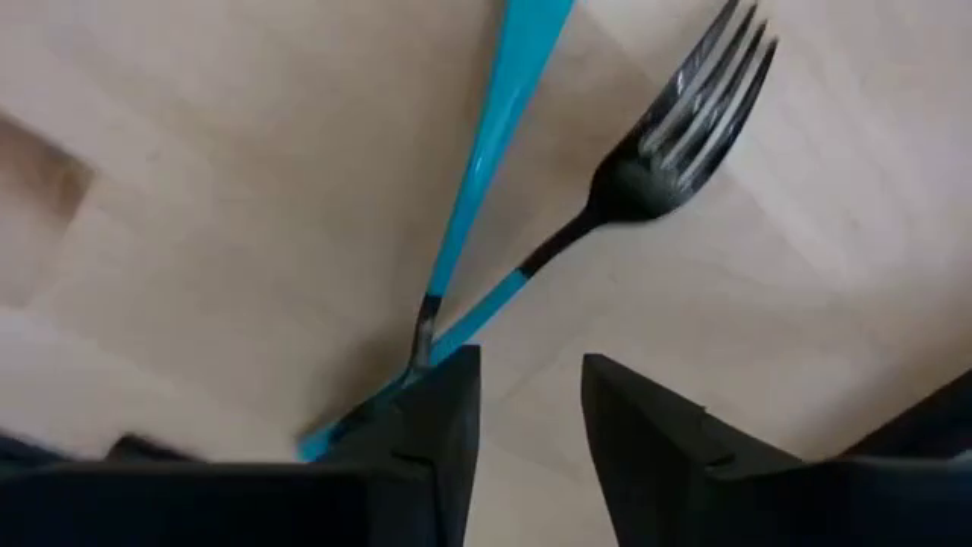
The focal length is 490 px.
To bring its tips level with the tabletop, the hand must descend 27 millimeters.
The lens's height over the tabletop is 111 millimeters.
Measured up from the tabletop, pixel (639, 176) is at 20 millimeters.
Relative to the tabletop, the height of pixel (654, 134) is 18 millimeters.
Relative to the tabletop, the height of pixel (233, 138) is 0 millimeters.
